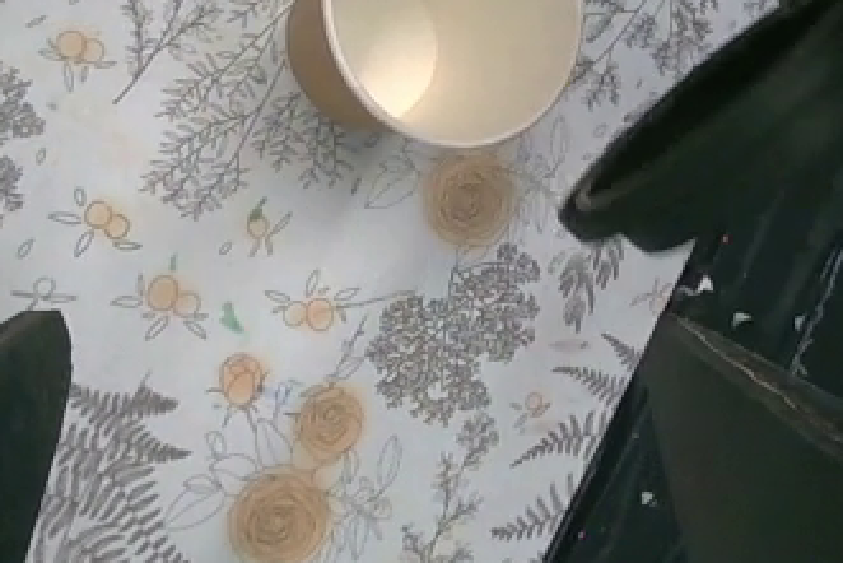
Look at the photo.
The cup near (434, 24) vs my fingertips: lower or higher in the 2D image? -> higher
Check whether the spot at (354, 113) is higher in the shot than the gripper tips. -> yes
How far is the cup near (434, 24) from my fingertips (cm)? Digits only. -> 27.2
